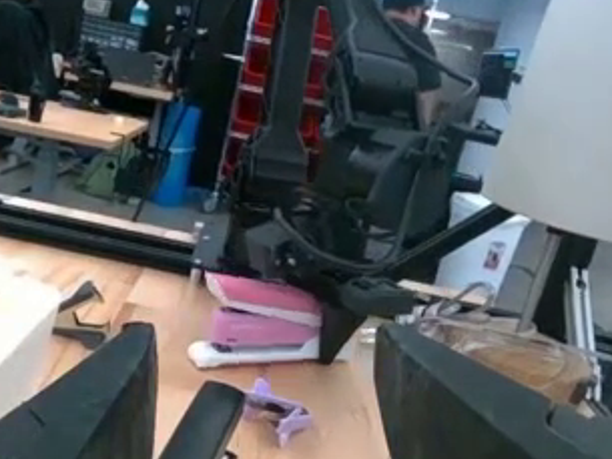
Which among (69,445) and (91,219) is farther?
(91,219)

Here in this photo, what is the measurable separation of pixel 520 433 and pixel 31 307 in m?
0.41

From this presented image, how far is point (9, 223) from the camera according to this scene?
29.37 inches

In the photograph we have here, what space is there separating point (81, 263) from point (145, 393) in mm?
665

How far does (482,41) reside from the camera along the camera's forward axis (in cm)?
506.3

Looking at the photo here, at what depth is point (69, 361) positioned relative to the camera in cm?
50.0

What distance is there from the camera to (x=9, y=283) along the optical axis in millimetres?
426

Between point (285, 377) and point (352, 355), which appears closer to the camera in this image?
point (285, 377)

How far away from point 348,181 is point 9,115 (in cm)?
184.7

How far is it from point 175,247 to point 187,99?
4.16 metres

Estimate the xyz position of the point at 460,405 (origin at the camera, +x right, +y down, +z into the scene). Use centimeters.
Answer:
(1.8, 2.1, 8.0)

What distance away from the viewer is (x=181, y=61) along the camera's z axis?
15.556 feet

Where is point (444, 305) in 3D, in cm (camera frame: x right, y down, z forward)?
(15.3, 8.7, 76.8)

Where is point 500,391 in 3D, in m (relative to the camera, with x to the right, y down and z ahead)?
(0.023, 0.020, 0.082)

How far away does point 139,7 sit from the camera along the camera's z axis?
16.007 feet

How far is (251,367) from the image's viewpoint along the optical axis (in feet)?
1.89

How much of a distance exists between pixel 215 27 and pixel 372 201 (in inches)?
188.47

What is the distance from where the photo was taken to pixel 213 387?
40.4cm

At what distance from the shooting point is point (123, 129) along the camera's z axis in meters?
2.32

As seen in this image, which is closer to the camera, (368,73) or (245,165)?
(368,73)

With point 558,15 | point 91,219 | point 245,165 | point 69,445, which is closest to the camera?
point 69,445

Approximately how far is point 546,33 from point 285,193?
29.7 centimetres

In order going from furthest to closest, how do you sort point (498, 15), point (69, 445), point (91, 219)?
point (498, 15)
point (91, 219)
point (69, 445)
